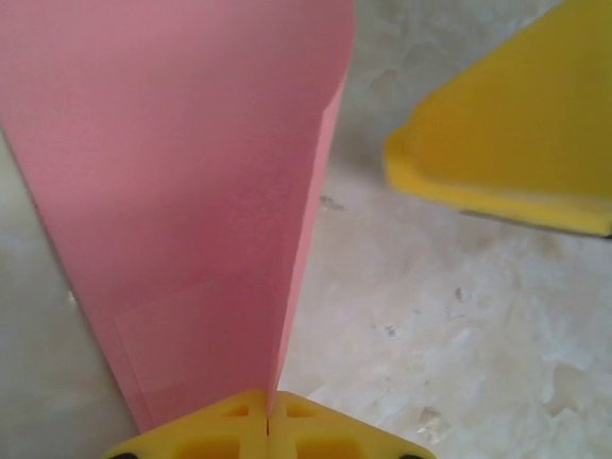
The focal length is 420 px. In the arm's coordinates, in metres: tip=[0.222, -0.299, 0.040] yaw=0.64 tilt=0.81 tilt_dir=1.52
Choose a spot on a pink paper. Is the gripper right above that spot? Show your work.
Pink paper: pixel (176, 191)
Where the gripper would land: (209, 391)
Error right in the picture ≈ -0.012 m
Error up in the picture ≈ 0.056 m
Picture right, in the arm's axes = (cos(yaw), sin(yaw)) = (cos(0.64), sin(0.64)) = (0.802, 0.597)
Picture up, in the arm's axes = (-sin(yaw), cos(yaw)) = (-0.597, 0.802)
Move = error right × picture right + error up × picture up = -0.012 × (0.802, 0.597) + 0.056 × (-0.597, 0.802) = (-0.043, 0.038) m
Target = tip + move = (0.222, -0.299) + (-0.043, 0.038) = (0.179, -0.261) m
Length of the move = √((-0.043)² + 0.038²) = 0.057 m
Lined up (within 0.02 m)? 0.057 ≥ 0.02, so no
